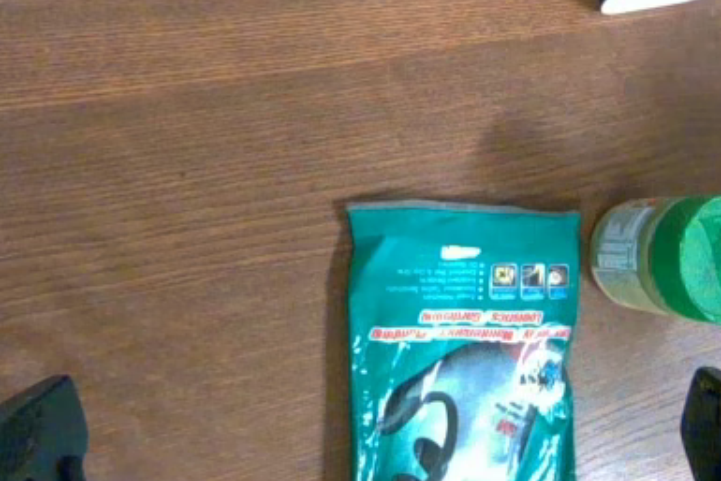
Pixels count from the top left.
Question: How far in the gripper's pointing direction does the green-lidded jar at pixel [688, 253] lie beyond the fingertips, in mm? No need to be exact.
Answer: 185

Question: How far in the gripper's pointing direction does the packet at pixel [463, 274] lie beyond the fingertips, in mm? No need to be exact.
Answer: 214

Question: how far left-right is the green-lidded jar at pixel [688, 253] relative to the hand
In mm, please. No need to be exact. Positive means left.
Answer: -149

Question: Left/right offset of the packet at pixel [463, 274] with respect to the end effector, in mm? No need to be exact. Use signs: + is left.
Answer: -42

